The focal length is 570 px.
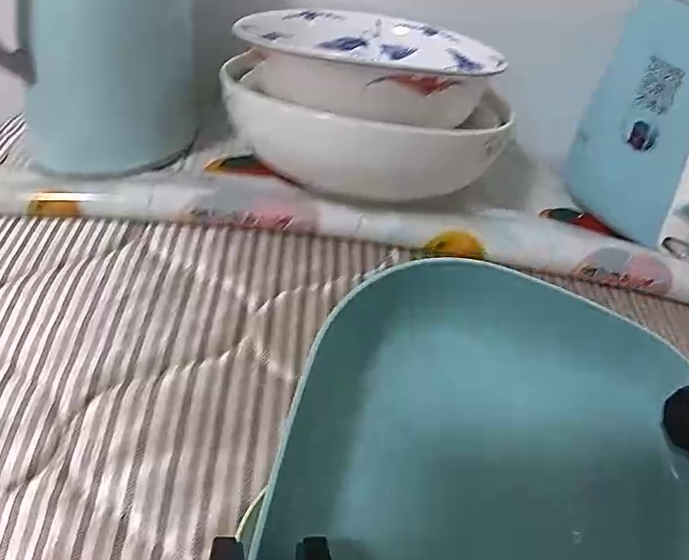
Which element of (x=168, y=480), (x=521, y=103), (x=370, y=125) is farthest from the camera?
(x=521, y=103)

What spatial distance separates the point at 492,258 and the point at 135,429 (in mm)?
232

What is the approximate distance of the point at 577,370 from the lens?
0.521 ft

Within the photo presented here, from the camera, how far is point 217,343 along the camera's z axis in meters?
0.276

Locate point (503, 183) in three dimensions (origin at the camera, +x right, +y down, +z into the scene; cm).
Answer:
(12.9, -8.2, 45.1)

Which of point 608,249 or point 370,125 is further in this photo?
point 608,249

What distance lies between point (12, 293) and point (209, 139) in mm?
205

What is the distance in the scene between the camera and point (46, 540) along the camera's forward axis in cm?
18.5

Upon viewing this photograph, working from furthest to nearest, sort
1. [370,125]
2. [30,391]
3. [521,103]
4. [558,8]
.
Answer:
[521,103] → [558,8] → [370,125] → [30,391]

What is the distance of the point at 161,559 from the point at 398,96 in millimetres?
262

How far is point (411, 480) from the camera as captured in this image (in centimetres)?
13.7

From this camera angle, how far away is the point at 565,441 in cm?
15.1

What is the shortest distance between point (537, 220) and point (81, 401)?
30.8 centimetres

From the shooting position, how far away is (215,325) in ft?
0.933

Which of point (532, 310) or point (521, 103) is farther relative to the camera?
point (521, 103)

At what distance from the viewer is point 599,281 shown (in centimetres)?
36.1

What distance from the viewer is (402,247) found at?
0.354 meters

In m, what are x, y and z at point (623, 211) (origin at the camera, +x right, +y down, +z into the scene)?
(0.213, -0.061, 0.402)

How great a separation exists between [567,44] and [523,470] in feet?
1.448

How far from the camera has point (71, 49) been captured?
31.3 centimetres

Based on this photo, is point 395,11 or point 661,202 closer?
point 661,202

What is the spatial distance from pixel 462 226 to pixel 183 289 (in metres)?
0.170

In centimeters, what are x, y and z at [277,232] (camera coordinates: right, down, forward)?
(-3.9, -2.9, 34.5)
